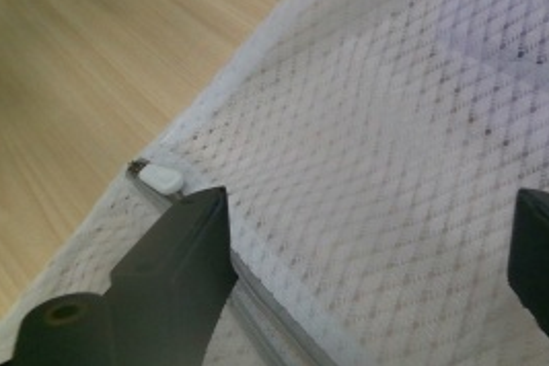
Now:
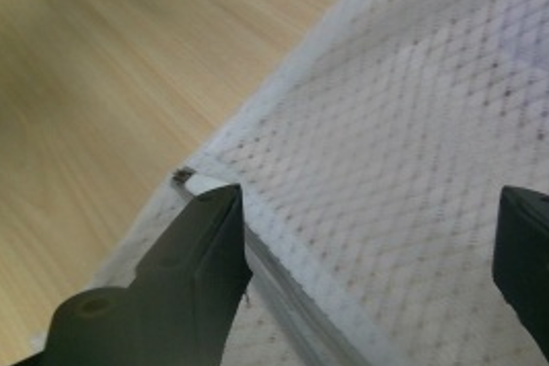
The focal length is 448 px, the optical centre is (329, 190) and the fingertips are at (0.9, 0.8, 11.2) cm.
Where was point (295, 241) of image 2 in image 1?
[254, 235]
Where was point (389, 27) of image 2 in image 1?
[334, 21]
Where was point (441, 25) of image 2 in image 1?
[382, 18]
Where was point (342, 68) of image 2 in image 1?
[290, 61]
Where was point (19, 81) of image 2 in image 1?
out of view
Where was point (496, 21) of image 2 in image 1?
[433, 14]
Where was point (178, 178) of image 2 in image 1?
[133, 168]
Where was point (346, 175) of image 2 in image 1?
[295, 163]
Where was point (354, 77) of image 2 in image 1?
[302, 68]
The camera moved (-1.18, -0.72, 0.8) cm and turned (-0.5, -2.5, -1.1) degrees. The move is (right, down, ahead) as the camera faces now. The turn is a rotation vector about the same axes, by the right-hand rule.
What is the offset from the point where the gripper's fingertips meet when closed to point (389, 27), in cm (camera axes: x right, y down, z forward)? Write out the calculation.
Same point in image 1: (334, 21)
Lens distortion: small
Corrected for the turn = (334, 21) rotated by (0.5, 2.5, 1.1) degrees = (357, 17)
Parallax in x = 357 - 389 = -32 px
Pixels from centre = 357 - 329 = 28 px
Depth = (focal length * move right - pixels from centre * move ahead) / parallax = (448 * (-1.18) - 28 * 0.8) / (-32) = (-528.64 - 22.4) / (-32) = -551.04 / (-32) = 17.2 cm
Right of the camera = (x - centre x) * depth / focal length = (389 - 329) * 17.2 / 448 = 2.3 cm
Down from the camera = (y - centre y) * depth / focal length = (27 - 190) * 17.2 / 448 = -6.3 cm
Offset = (right, down, depth) - fingertips = (2.3, -6.3, 17.2) - (0.9, 0.8, 11.2) = (1.4, -7.1, 6.0) cm
Between the fingers? no
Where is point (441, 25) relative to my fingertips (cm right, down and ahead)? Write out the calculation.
Same point in image 1: (382, 18)
Lens distortion: small
Corrected for the turn = (382, 18) rotated by (0.5, 2.5, 1.1) degrees = (406, 14)
Parallax in x = 406 - 441 = -35 px
Pixels from centre = 406 - 329 = 77 px
Depth = (focal length * move right - pixels from centre * move ahead) / parallax = (448 * (-1.18) - 77 * 0.8) / (-35) = (-528.64 - 61.6) / (-35) = -590.24 / (-35) = 16.9 cm
Right of the camera = (x - centre x) * depth / focal length = (441 - 329) * 16.9 / 448 = 4.2 cm
Down from the camera = (y - centre y) * depth / focal length = (25 - 190) * 16.9 / 448 = -6.2 cm
Offset = (right, down, depth) - fingertips = (4.2, -6.2, 16.9) - (0.9, 0.8, 11.2) = (3.3, -7.0, 5.7) cm
Between the fingers? no
